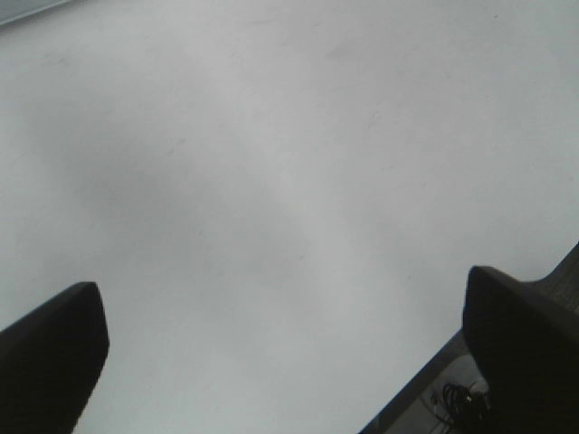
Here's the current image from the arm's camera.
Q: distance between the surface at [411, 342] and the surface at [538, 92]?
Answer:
~27.4 centimeters
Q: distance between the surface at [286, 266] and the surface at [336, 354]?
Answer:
~7.1 centimeters
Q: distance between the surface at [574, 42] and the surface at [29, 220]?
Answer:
~51.9 centimeters
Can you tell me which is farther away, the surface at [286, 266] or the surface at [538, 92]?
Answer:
the surface at [538, 92]
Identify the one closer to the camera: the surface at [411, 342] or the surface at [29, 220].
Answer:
the surface at [29, 220]
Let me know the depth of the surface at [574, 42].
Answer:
~46.6 centimeters
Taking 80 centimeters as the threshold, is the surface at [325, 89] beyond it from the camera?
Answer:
nope
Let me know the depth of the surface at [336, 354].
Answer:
~31.1 centimeters
